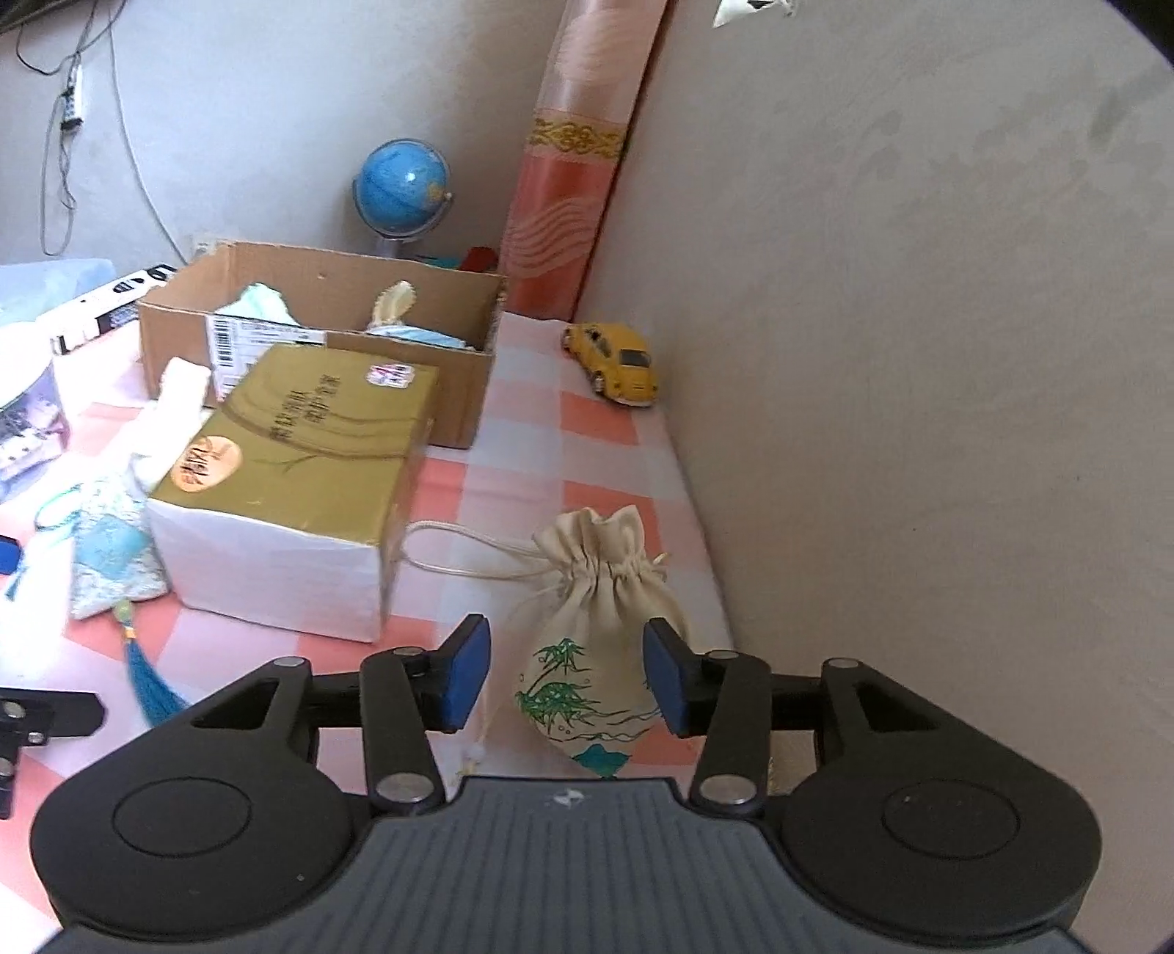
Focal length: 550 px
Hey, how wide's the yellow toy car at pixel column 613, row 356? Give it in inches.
2.1 inches
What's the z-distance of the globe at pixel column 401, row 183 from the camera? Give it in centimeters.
90.2 centimeters
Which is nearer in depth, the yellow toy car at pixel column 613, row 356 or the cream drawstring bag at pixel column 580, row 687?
the cream drawstring bag
